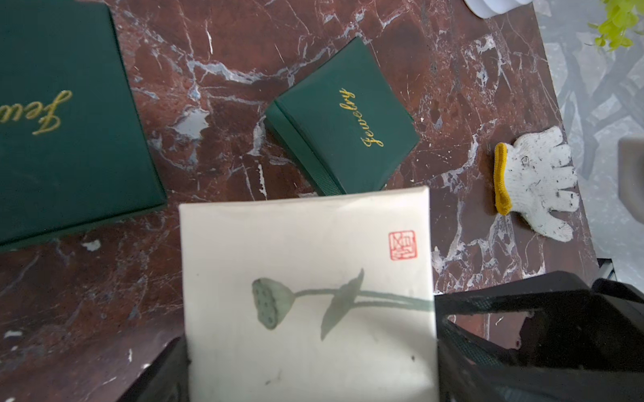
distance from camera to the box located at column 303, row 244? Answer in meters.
Estimated at 0.090 m.

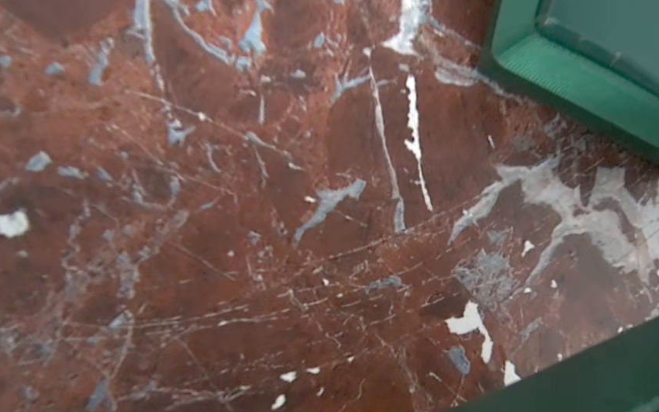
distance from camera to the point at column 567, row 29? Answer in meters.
Estimated at 0.112 m.

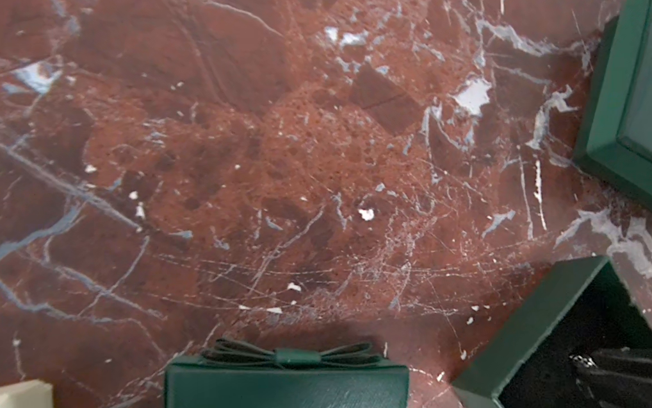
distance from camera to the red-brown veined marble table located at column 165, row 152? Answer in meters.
Estimated at 0.171 m.

